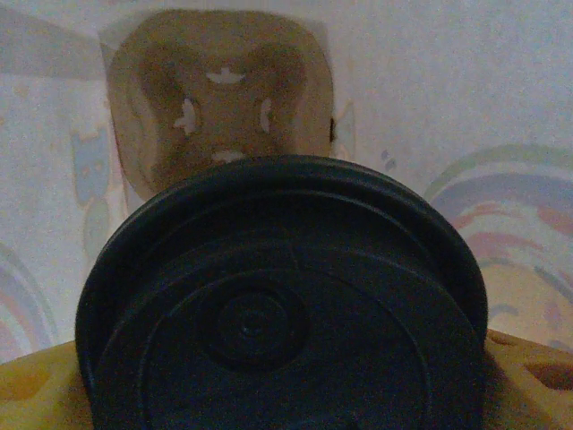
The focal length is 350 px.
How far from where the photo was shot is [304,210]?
6.4 centimetres

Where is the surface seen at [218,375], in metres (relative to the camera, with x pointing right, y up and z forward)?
(-0.011, -0.028, 0.061)

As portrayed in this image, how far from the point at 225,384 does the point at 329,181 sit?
0.132 ft

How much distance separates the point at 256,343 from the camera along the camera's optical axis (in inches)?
2.38

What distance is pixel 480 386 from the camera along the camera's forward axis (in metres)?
0.064

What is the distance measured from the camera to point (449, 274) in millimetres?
69

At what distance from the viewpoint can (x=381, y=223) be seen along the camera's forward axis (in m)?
0.066

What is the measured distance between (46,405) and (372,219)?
6.4 centimetres

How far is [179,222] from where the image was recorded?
0.210 ft

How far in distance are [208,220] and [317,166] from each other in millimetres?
22

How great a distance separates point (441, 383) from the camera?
63mm

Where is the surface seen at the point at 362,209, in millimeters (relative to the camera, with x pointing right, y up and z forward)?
(15, 1, 65)

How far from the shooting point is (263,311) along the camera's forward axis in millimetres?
59

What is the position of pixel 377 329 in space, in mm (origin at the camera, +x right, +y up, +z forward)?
(16, -19, 60)

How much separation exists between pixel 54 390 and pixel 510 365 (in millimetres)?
82

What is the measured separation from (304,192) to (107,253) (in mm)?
37

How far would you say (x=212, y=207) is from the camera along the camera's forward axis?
64mm
